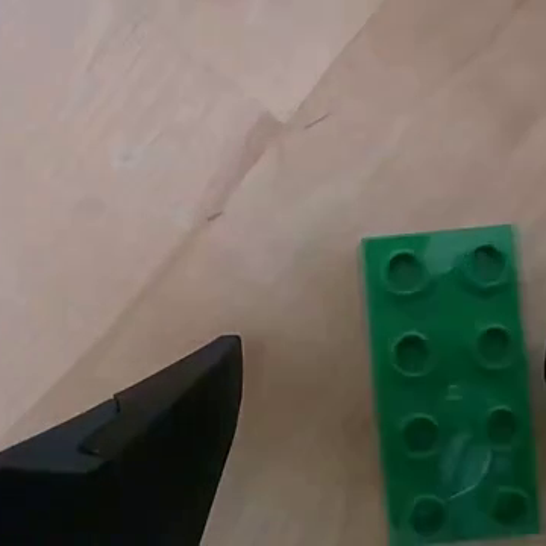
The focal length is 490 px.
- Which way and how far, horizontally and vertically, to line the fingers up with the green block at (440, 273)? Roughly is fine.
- right: 1 centimeter, up: 2 centimeters
